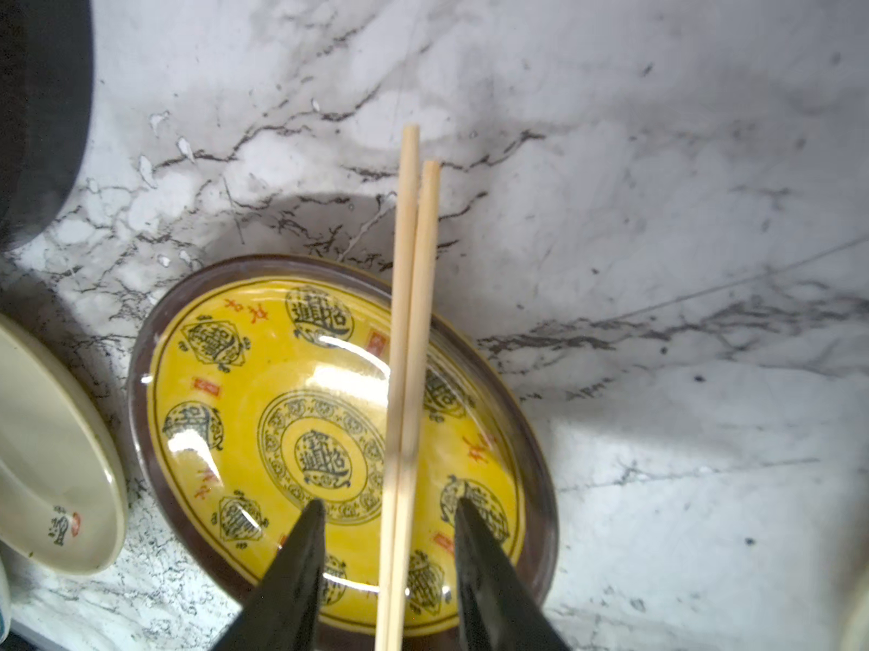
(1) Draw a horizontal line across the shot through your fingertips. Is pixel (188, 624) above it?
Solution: no
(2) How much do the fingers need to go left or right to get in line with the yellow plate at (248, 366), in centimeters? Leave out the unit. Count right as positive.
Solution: -5.2
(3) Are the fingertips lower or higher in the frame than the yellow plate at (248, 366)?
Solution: lower
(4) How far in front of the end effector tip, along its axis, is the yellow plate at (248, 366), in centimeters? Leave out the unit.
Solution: 4.7
